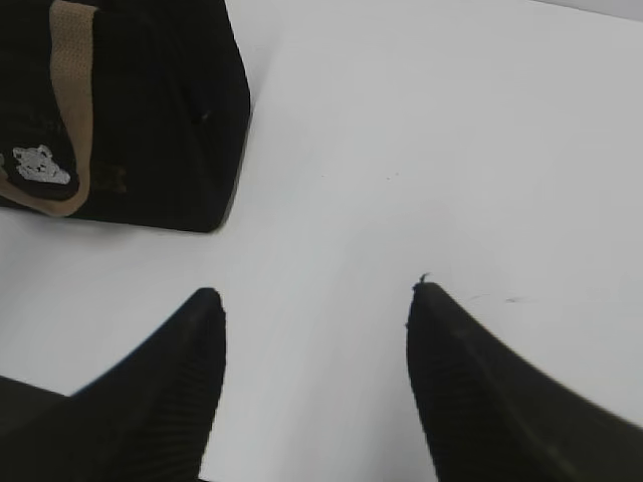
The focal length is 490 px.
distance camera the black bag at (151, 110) The distance between the lens and the black bag at (151, 110) is 342 millimetres.
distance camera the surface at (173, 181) The distance between the lens and the surface at (173, 181) is 400 millimetres.
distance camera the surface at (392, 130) The distance between the lens and the surface at (392, 130) is 508 millimetres.
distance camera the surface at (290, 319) The distance between the lens and the surface at (290, 319) is 419 millimetres.
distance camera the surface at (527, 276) The distance between the lens and the surface at (527, 276) is 441 millimetres.
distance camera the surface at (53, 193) The distance between the lens and the surface at (53, 193) is 398 millimetres.
